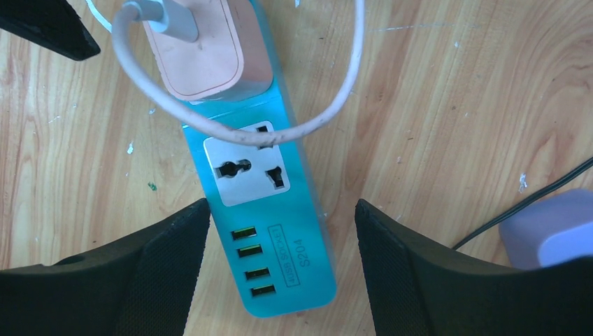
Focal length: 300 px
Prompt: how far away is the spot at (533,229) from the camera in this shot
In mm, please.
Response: It's roughly 141 mm from the lens.

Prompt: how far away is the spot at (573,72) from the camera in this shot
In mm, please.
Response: It's roughly 147 mm from the lens.

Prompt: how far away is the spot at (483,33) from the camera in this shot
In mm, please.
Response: It's roughly 148 mm from the lens.

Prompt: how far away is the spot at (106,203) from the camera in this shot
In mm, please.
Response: It's roughly 183 mm from the lens.

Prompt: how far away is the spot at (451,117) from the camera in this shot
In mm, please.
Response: It's roughly 156 mm from the lens.

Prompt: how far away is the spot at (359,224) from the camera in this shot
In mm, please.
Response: It's roughly 139 mm from the lens.

